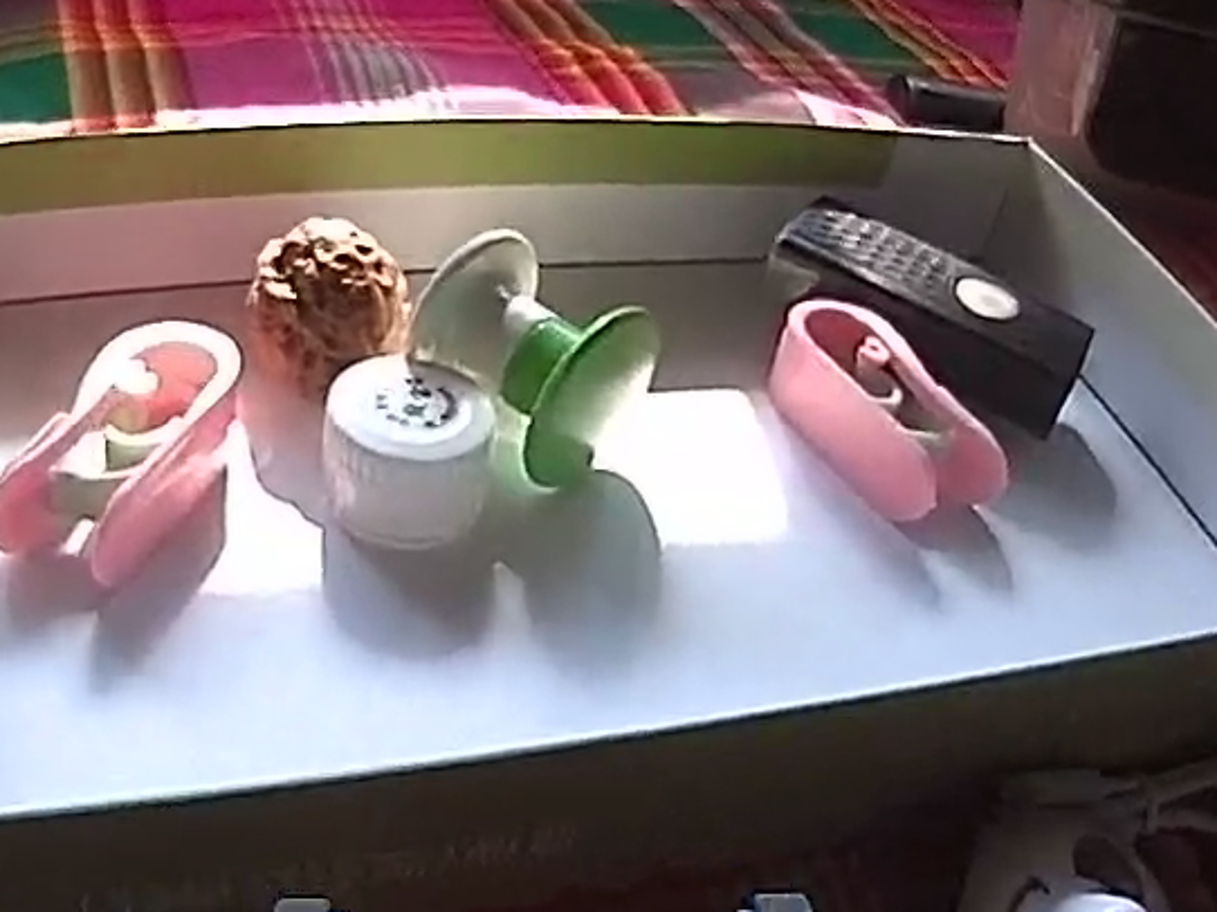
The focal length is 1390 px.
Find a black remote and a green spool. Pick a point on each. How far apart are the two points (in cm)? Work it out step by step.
Black remote: at (935, 320), depth ~ 25.8 cm
Green spool: at (542, 376), depth ~ 22.1 cm
Offset in the image plane ~ 7.9 cm
Depth offset = 25.8 - 22.1 = 3.7 cm
Distance = sqrt(offset in the image plane**2 + depth offset**2) = sqrt(7.9**2 + 3.7**2) = 8.7 cm
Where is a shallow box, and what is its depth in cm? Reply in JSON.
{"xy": [138, 859], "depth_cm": 14.3}
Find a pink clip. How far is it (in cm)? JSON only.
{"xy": [115, 477], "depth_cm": 20.1}
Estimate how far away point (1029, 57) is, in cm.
33.8
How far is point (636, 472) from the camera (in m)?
0.241
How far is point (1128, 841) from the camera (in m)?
0.183
